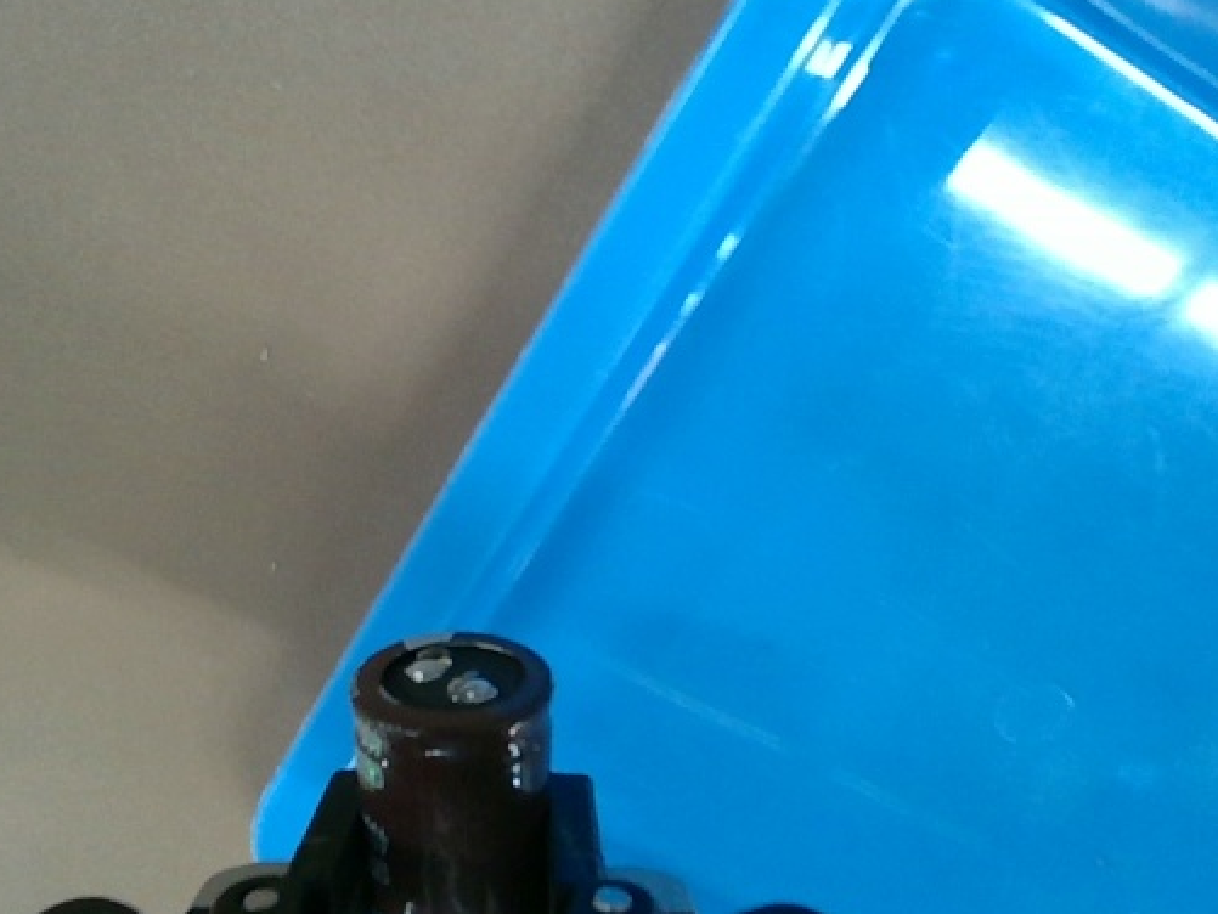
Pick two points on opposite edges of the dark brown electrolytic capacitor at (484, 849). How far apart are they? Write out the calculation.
Real size ≈ 2.4 cm
Edges: (373, 849), (545, 849)
Size in pixels = 545 - 373 = 172 px
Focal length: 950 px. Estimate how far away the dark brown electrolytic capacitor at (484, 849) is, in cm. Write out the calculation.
Distance = focal length · real size / size in pixels = 950 · 2.4 / 172 = 13.3 cm
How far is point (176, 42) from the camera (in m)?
0.175
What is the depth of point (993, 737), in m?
0.208
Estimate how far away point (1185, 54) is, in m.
0.151
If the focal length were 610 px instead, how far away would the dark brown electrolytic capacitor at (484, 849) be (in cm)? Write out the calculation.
Distance = focal length · real size / size in pixels = 610 · 2.4 / 172 = 8.5 cm
